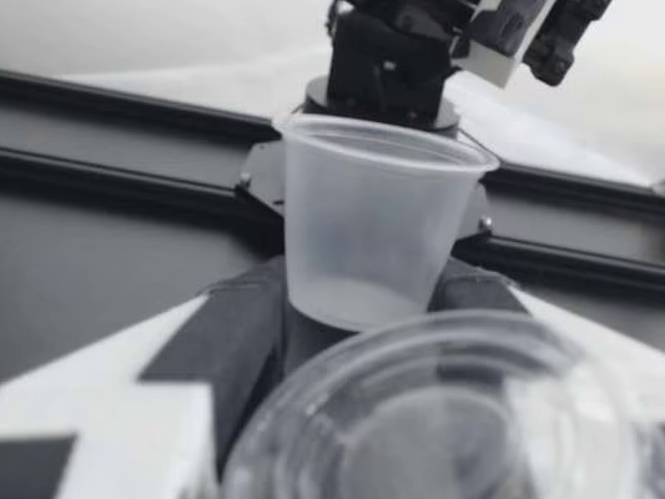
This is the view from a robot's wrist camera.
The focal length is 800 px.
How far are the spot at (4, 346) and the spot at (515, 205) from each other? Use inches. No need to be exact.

17

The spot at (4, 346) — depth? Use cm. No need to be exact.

44

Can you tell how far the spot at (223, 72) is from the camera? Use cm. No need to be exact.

92

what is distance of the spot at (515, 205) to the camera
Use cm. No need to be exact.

71

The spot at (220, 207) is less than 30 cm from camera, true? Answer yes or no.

no

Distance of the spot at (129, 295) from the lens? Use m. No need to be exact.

0.50

